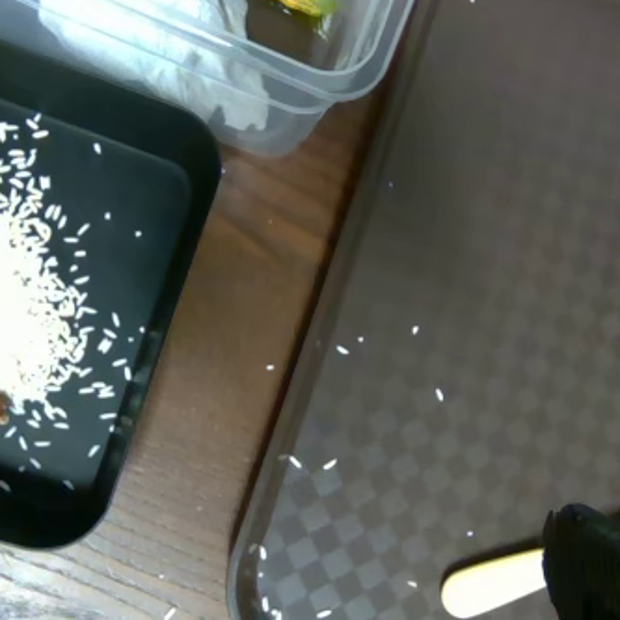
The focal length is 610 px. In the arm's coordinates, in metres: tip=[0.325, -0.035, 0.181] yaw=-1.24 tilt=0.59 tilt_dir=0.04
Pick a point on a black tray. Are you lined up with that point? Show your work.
Black tray: at (144, 179)
Spot straight below the gripper: (176, 441)
Offset right in the picture ≈ -0.019 m
Offset up in the picture ≈ 0.123 m
Picture right, in the arm's axes = (cos(yaw), sin(yaw)) = (cos(-1.24), sin(-1.24)) = (0.325, -0.946)
Picture up, in the arm's axes = (-sin(yaw), cos(yaw)) = (0.946, 0.325)
Move = offset right * picture right + offset up * picture up = -0.019 * (0.325, -0.946) + 0.123 * (0.946, 0.325) = (0.110, 0.058) m
Goal = tip + move = (0.325, -0.035) + (0.110, 0.058) = (0.435, 0.023) m
Length of the move = sqrt(0.110^2 + 0.058^2) = 0.124 m
Lined up (within 0.02 m)? 0.124 >= 0.02, so no
